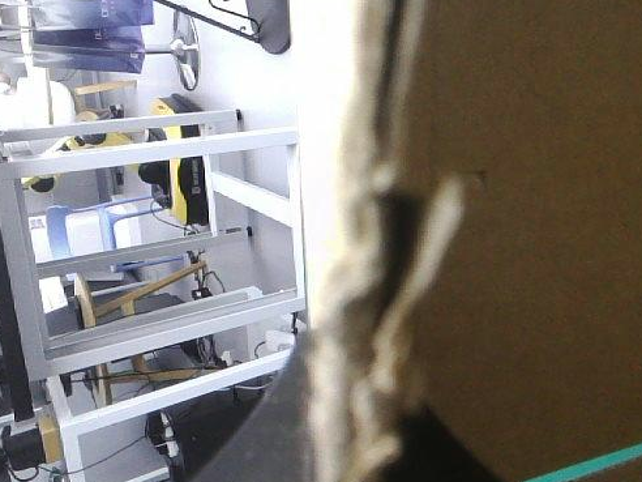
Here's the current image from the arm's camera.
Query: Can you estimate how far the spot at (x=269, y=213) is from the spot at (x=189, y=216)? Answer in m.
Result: Roughly 1.435 meters
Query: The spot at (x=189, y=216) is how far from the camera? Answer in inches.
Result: Roughly 182.6 inches
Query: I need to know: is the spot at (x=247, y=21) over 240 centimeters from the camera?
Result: Yes
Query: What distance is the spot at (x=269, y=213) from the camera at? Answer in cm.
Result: Roughly 336.7 centimeters
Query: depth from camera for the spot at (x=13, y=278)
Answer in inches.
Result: Roughly 93.7 inches
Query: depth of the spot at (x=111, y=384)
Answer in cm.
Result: Roughly 360.4 centimeters
